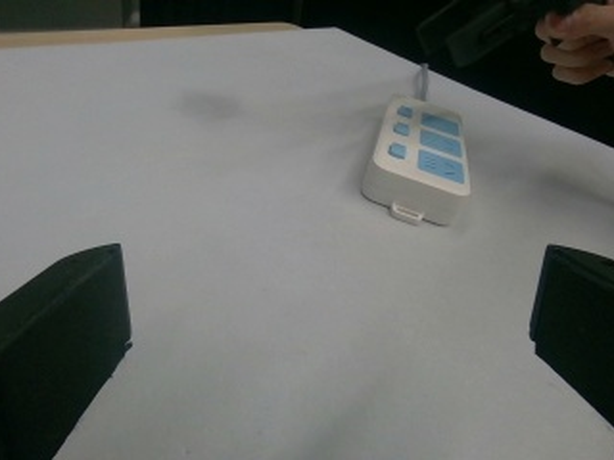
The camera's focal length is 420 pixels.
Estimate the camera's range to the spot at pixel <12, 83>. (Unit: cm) 31.8 cm.
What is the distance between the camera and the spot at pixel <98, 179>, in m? 0.255 m.
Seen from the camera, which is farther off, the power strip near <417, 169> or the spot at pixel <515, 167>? The spot at pixel <515, 167>.
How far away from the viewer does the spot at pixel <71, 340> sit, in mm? 66 mm.
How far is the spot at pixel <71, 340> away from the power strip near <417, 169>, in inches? 10.4 in.
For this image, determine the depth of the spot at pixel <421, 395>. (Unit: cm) 19.1 cm.
